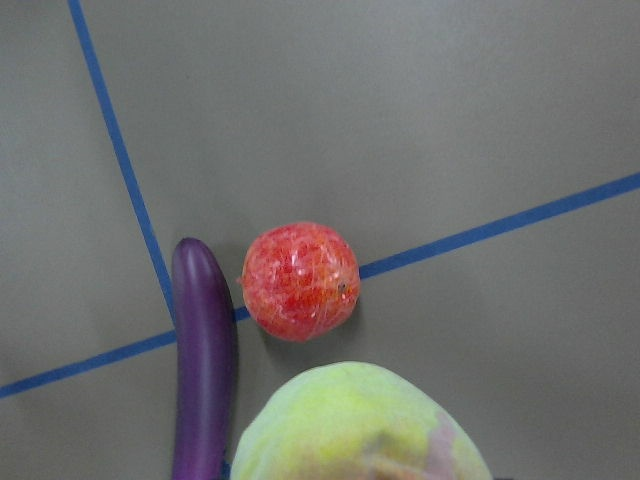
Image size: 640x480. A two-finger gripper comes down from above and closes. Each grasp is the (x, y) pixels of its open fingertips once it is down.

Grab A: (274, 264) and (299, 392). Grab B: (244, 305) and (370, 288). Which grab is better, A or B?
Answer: B

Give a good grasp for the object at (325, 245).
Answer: [[272, 219], [332, 338]]

